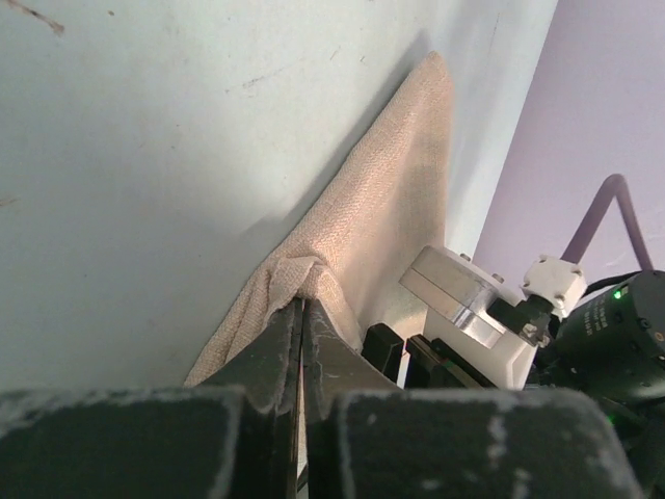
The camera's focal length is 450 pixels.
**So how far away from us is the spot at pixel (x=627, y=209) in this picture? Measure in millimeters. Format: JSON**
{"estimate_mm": 552}

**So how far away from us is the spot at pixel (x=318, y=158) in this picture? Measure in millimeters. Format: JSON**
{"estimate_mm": 138}

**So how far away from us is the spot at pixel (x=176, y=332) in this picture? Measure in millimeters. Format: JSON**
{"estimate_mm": 108}

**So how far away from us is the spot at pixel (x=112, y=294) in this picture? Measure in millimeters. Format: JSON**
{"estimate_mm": 85}

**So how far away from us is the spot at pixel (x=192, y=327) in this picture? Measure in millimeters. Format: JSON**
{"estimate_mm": 113}

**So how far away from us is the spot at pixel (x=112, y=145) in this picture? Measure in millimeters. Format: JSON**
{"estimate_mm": 73}

